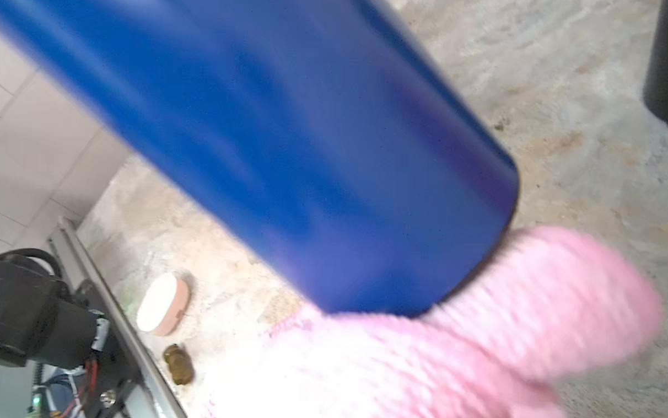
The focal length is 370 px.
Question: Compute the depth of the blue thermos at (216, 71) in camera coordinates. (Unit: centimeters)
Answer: about 5.7 cm

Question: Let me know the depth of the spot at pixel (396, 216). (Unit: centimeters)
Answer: about 7.0 cm

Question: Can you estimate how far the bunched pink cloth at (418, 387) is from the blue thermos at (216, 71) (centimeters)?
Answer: about 5.6 cm

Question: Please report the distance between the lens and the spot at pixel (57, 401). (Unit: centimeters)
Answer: about 38.2 cm

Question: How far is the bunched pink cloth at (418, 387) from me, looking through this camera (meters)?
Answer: about 0.060 m

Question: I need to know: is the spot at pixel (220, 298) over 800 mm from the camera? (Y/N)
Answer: N

